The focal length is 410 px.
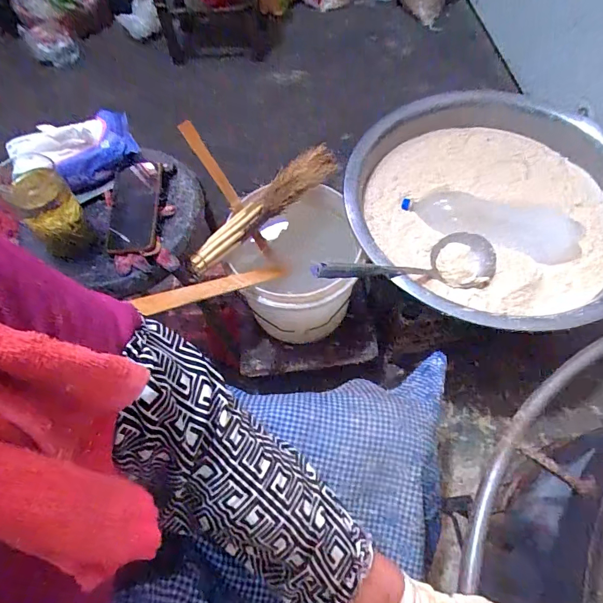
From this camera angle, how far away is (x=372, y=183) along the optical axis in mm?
838

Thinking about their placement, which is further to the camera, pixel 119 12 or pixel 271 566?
pixel 119 12

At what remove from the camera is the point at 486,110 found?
0.894m

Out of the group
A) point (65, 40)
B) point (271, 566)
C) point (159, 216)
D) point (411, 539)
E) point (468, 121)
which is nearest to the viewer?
point (271, 566)

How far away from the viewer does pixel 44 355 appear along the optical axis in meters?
0.183

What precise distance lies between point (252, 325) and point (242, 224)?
25.5cm

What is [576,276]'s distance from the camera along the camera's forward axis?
2.439 ft

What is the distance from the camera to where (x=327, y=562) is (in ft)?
1.083

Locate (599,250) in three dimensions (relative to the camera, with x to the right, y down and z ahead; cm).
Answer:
(54.1, -9.2, 74.7)

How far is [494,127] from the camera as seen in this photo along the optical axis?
914mm

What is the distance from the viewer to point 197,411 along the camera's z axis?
0.307 meters

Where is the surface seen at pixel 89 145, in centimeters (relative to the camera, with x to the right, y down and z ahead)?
(-34.1, -25.0, 66.0)

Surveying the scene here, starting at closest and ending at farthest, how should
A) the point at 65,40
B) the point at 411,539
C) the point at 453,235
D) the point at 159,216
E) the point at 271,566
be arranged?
the point at 271,566 → the point at 411,539 → the point at 159,216 → the point at 453,235 → the point at 65,40

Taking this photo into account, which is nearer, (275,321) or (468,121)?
(275,321)

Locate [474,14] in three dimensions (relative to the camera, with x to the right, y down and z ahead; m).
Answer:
(0.584, -0.970, 1.388)

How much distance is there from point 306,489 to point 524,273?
1.962 ft

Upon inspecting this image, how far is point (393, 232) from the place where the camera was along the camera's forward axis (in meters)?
0.797

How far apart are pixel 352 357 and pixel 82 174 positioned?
60.2 centimetres

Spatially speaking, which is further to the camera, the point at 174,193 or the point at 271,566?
the point at 174,193

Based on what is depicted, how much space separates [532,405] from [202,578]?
38.0 centimetres

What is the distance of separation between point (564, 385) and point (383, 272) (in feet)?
0.942

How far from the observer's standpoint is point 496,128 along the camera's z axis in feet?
2.974

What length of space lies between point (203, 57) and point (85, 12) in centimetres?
53.0
